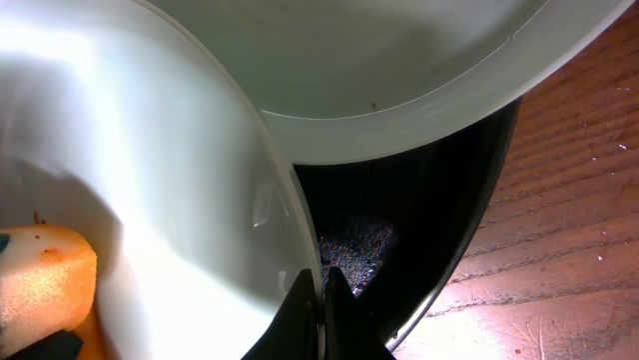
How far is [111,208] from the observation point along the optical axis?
0.419 feet

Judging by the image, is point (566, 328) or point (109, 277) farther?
point (109, 277)

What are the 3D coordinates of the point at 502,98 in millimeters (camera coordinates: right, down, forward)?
(55, -24, 95)

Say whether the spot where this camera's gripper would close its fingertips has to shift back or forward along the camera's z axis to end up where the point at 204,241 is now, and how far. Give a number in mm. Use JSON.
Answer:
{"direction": "forward", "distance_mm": 21}

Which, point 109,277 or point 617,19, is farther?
point 109,277

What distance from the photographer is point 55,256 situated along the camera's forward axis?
4.48 inches

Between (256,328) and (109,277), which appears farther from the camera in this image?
(109,277)

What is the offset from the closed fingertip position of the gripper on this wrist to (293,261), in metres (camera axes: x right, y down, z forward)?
(-0.007, -0.008, 0.010)

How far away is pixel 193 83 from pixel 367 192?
72 mm

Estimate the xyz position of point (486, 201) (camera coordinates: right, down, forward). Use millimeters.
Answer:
(53, 7, 100)

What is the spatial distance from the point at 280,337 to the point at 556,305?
0.362 ft

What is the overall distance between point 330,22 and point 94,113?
3.72 inches

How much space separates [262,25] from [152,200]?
0.077 metres

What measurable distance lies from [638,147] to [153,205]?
0.554 ft

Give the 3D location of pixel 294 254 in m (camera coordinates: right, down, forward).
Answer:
(-0.007, 0.024, 0.105)

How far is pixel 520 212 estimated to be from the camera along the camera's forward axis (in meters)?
0.116

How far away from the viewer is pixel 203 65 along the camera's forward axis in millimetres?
105

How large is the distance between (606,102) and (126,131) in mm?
167

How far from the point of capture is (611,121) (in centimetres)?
10.6

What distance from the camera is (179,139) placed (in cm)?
11.2

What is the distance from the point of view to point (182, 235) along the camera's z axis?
0.388 ft

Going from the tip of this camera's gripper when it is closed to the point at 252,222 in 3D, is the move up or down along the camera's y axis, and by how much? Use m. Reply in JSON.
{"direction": "up", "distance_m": 0.020}

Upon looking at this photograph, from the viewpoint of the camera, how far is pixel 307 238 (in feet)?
0.338

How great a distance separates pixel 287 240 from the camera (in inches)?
4.14

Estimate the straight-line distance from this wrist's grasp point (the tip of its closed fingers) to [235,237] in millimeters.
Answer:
35
